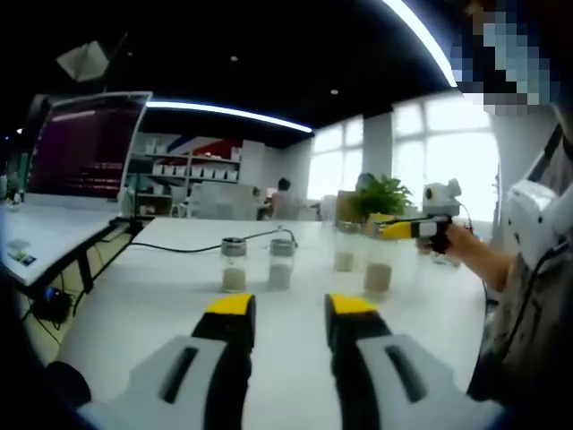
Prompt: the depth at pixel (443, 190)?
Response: about 0.26 meters

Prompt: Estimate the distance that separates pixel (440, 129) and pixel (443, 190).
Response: about 2.64 meters

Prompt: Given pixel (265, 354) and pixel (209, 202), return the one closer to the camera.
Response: pixel (265, 354)

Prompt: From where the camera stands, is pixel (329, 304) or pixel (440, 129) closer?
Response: pixel (329, 304)

